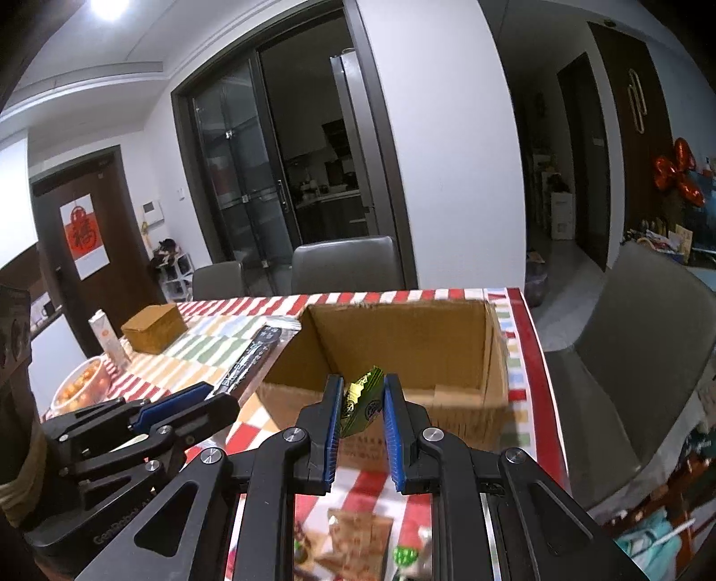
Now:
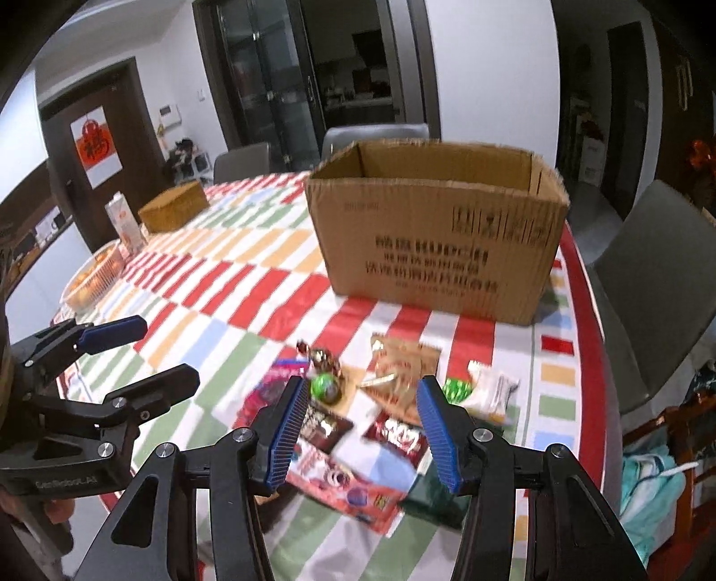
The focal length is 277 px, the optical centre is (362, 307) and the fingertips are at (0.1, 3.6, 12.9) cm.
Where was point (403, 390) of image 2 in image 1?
[353, 562]
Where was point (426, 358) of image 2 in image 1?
[378, 528]
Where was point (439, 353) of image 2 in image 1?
[392, 520]
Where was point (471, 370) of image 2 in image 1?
[421, 535]
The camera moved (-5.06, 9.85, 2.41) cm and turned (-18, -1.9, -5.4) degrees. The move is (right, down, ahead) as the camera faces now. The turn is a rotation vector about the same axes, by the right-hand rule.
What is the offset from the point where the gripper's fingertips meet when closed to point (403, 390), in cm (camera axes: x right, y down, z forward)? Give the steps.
Match in image 1: (353, 562)
Lens distortion: too large to triangulate
Estimated depth ≈ 20.4 cm
Right of the camera ≈ 3.2 cm
Down from the camera ≈ 6.3 cm
From the fingertips = (right, down, depth) − fingertips = (3.2, 6.3, 20.4) − (0.1, 3.6, 12.9) = (3.1, 2.7, 7.5) cm
Between the fingers? no
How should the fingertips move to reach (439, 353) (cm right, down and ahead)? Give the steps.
Match in image 1: (392, 520)
Lens distortion: significant, but it mostly cancels in the depth
Without the rotation = (392, 520) rotated by (18, 1.9, 5.4) degrees = (382, 408)
Shift in x = 382 − 439 = -57 px
Pixels from centre = 382 − 362 = 20 px
Depth = (focal length × move right − pixels from centre × move ahead) / shift = (277 × (-5.06) − 20 × 2.41) / (-57) = (-1401.62 − 48.2) / (-57) = -1449.82 / (-57) = 25.4 cm
Right of the camera ≈ 7.4 cm
Down from the camera ≈ 4.4 cm
From the fingertips = (right, down, depth) − fingertips = (7.4, 4.4, 25.4) − (0.1, 3.6, 12.9) = (7.3, 0.8, 12.5) cm
Between the fingers? no
